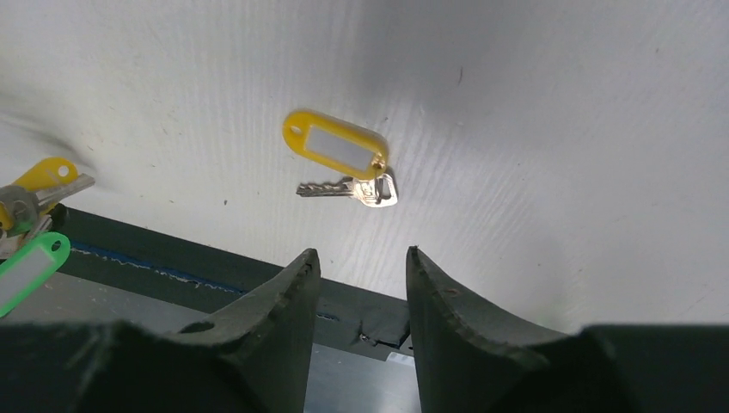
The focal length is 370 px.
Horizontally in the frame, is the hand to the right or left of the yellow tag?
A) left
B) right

B)

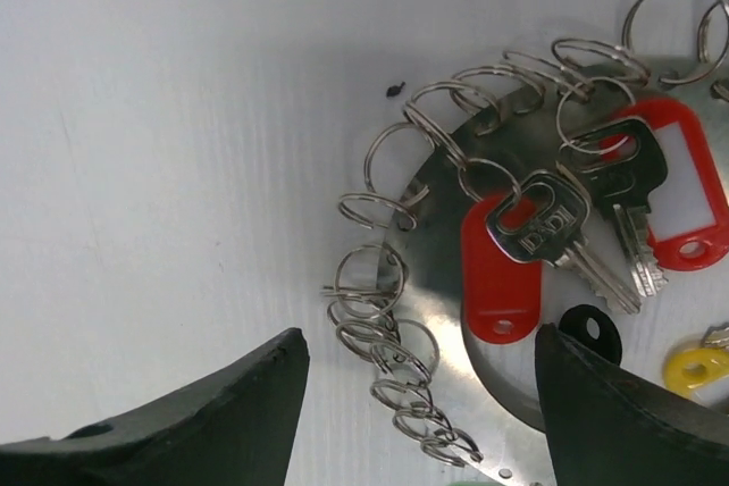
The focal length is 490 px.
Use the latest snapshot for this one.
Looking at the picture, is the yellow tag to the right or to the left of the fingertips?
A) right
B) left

A)

